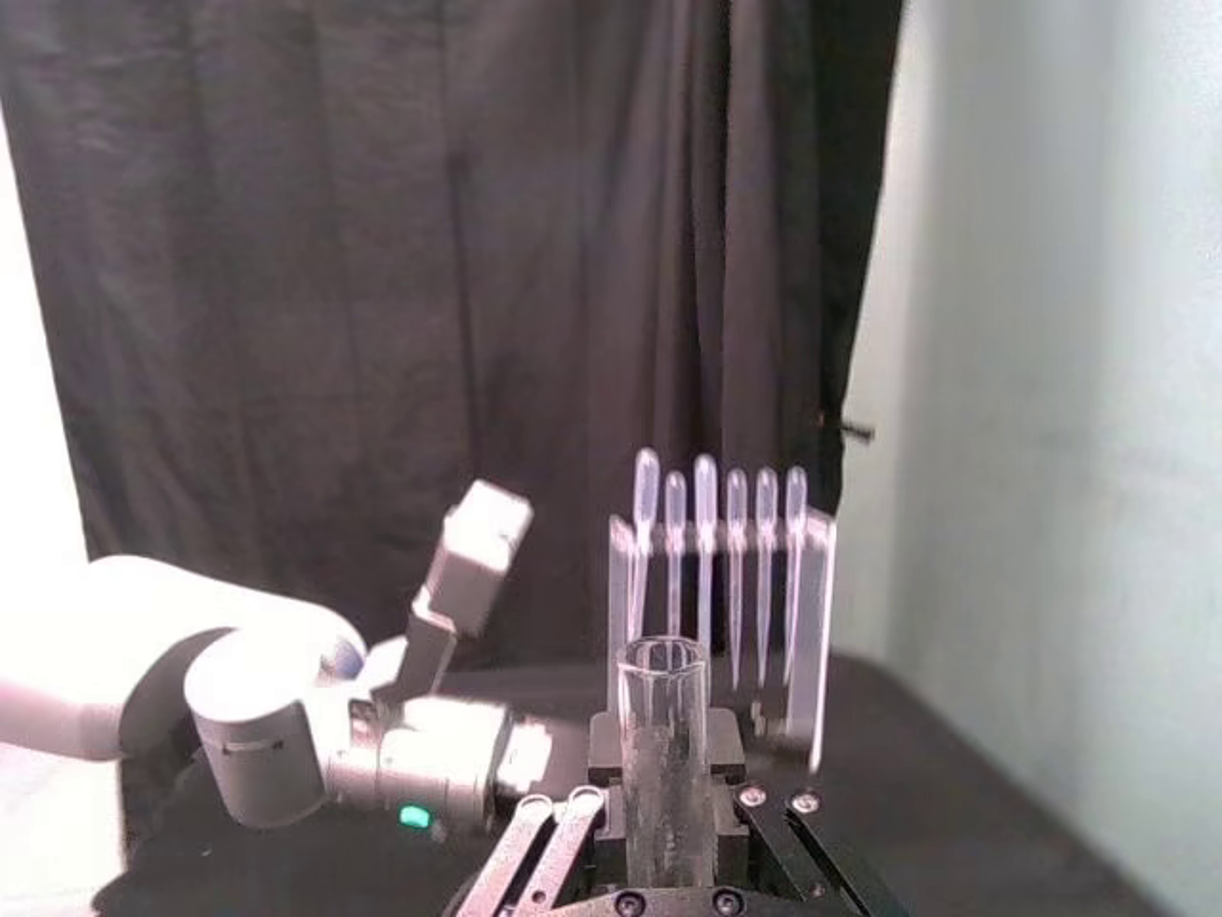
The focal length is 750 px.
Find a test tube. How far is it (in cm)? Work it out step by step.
Location: (676, 686)
Endpoints: (623, 764), (707, 760)
Size in pixels = sqrt((707 - 623)^2 + (764 - 760)^2) = 84 px
Real size: about 1.6 cm
Depth = focal length * real size / size in pixels = 750 * 1.6 / 84 = 14.3 cm
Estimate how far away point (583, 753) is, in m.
0.354
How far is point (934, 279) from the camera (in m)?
1.113
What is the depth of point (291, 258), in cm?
116.6
